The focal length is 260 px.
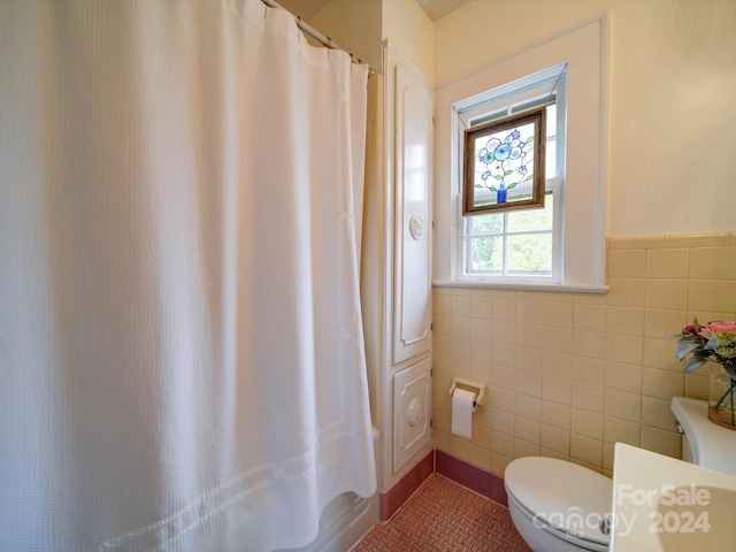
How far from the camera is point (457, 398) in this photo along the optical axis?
140 cm

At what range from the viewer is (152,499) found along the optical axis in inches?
25.4

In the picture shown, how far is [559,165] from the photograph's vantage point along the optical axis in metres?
1.26

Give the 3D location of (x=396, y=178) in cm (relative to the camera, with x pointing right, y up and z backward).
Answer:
(14, 47, -129)

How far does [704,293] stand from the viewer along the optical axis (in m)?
0.94

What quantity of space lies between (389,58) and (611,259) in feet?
4.36

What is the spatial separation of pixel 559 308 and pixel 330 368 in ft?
3.51

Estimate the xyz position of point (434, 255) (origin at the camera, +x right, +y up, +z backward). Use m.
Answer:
(0.40, 0.12, -1.59)

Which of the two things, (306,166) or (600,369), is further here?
(600,369)

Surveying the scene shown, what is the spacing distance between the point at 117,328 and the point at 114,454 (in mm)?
296

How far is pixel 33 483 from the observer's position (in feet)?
1.77

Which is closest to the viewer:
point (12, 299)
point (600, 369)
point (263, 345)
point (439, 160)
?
point (12, 299)

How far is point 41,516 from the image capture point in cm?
55

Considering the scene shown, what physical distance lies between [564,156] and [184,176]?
1536 millimetres

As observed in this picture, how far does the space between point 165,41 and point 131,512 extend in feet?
3.84

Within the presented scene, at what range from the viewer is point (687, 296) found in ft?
3.17

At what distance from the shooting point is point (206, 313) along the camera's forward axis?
751mm

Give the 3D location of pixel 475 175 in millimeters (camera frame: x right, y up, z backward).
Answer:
(602, 563, -1475)

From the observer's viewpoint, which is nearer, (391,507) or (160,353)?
(160,353)

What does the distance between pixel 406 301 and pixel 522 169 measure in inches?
35.0

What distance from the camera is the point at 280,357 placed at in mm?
884

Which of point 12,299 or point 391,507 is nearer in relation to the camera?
point 12,299

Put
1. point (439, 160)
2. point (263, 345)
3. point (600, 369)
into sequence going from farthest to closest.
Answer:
1. point (439, 160)
2. point (600, 369)
3. point (263, 345)
